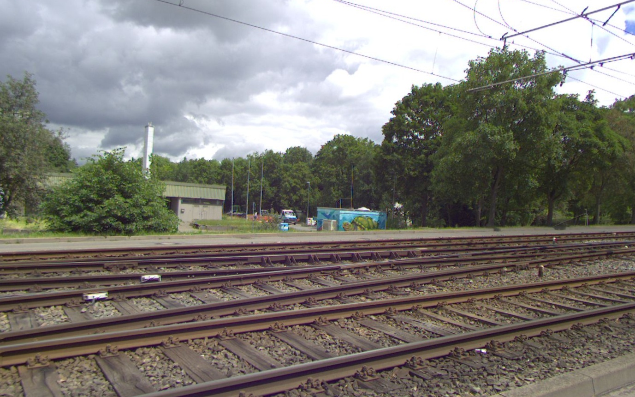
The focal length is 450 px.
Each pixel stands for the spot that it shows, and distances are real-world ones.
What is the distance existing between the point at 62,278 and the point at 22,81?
1671 cm

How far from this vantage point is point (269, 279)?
7.86 meters

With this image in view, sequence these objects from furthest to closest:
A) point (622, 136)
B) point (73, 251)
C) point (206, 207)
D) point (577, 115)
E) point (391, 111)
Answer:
point (206, 207), point (391, 111), point (622, 136), point (577, 115), point (73, 251)

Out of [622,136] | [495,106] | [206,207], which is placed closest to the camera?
[495,106]

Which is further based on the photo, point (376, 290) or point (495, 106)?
point (495, 106)

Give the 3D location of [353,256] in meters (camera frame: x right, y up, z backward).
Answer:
(0.85, -1.34, -10.99)

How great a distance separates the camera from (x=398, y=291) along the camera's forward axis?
24.4ft

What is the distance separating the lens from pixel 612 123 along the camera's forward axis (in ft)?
117

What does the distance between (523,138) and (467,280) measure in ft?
67.1

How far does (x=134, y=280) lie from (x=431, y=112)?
3660 centimetres

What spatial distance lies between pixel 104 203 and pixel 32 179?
7652 mm

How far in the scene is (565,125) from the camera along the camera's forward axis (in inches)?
1196

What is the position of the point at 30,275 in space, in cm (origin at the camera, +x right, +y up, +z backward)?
(-482, -125, -726)

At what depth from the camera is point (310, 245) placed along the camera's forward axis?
11.8m

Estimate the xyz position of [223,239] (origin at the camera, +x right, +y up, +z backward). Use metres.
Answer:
(-3.07, -1.29, -14.54)

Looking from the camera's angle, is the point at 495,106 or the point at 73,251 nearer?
the point at 73,251

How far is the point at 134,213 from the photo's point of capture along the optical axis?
15.6 meters

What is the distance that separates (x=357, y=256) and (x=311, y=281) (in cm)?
319

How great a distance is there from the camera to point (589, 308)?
6.19 metres

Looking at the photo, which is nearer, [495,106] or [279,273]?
[279,273]

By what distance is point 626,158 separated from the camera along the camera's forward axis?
37851 mm

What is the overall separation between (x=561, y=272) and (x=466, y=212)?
41.2 m

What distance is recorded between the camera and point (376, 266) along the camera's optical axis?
964 centimetres
